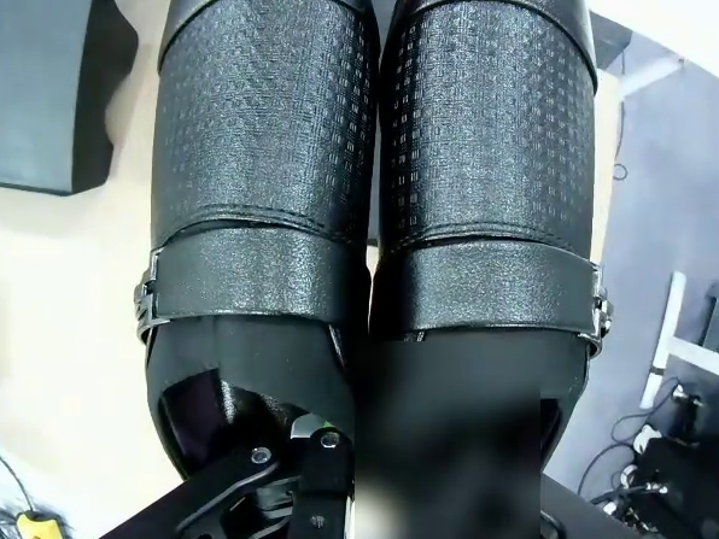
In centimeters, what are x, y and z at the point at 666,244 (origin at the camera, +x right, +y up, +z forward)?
(103.7, 8.6, 121.5)

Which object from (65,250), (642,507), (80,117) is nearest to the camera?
(80,117)

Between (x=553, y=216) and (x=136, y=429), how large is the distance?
458 millimetres

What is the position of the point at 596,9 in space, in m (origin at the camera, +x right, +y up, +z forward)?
(0.262, 0.286, 0.369)

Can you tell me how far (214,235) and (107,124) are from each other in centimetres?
38.6

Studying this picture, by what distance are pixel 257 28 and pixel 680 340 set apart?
1.565m

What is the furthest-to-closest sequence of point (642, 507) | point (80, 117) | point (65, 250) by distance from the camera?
point (642, 507), point (65, 250), point (80, 117)

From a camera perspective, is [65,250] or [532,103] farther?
[65,250]

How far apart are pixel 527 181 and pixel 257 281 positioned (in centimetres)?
7.2

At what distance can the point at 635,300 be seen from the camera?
1.239 meters

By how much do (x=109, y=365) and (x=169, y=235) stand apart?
37.6 cm

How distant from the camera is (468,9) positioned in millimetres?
107

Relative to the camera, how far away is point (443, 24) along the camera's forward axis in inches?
4.32

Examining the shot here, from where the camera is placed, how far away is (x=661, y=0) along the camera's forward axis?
367 mm

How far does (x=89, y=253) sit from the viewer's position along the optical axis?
39.4cm

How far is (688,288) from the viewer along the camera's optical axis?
1228 mm

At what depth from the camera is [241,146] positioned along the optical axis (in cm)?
10.7

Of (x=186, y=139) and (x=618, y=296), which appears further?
(x=618, y=296)

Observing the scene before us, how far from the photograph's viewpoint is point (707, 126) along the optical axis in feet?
3.862

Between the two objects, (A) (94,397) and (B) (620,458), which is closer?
(A) (94,397)

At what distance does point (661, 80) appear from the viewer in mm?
1164

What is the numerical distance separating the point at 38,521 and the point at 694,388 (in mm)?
1990

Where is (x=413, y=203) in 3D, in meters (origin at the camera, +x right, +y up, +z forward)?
(0.014, 0.018, 0.114)
